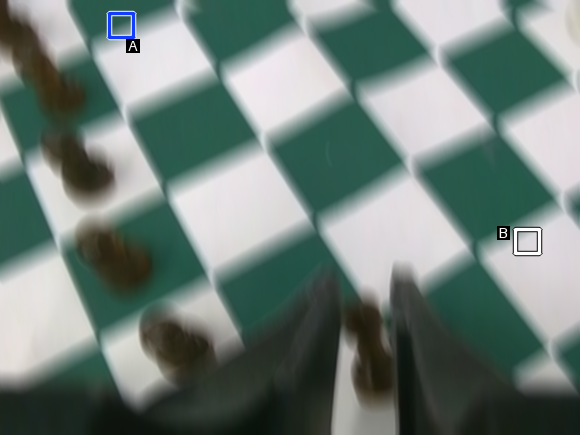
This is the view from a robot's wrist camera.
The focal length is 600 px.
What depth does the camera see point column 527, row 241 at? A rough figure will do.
~185 millimetres

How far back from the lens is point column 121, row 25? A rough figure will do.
~250 millimetres

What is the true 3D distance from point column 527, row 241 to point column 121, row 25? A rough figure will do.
~177 millimetres

